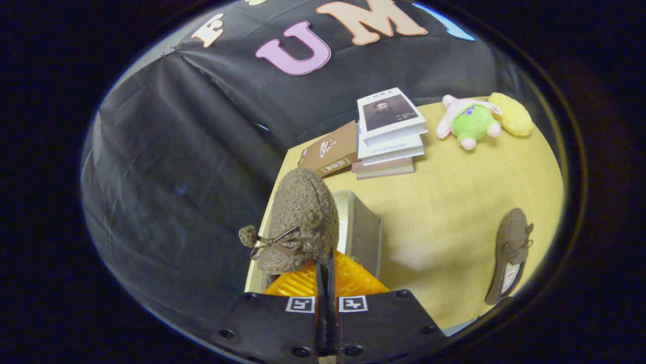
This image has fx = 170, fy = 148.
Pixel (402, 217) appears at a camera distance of 0.339m.
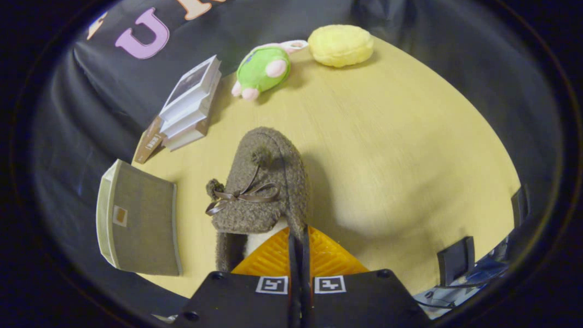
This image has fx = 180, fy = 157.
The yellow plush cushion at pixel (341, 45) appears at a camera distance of 0.301m.
